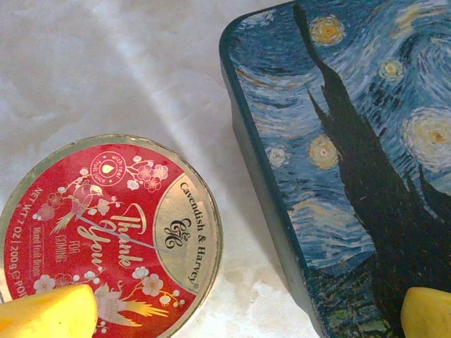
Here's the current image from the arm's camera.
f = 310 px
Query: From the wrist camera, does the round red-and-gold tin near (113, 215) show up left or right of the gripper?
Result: left
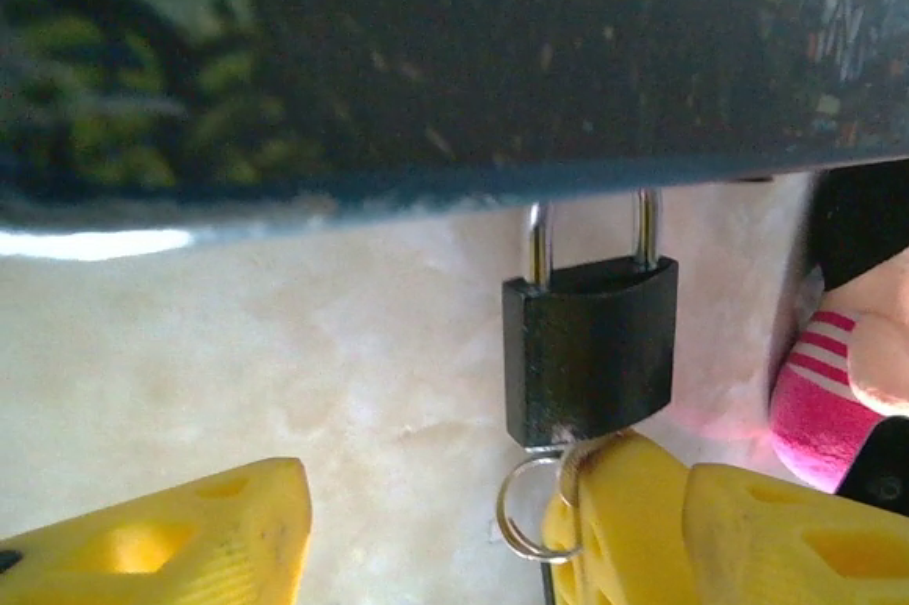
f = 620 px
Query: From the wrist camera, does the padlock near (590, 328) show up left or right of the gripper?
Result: right
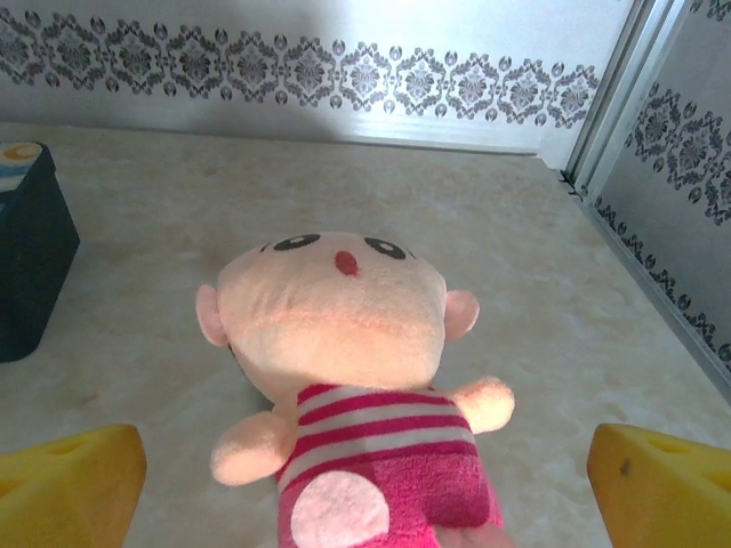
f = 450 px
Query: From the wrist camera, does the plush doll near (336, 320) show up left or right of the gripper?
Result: left
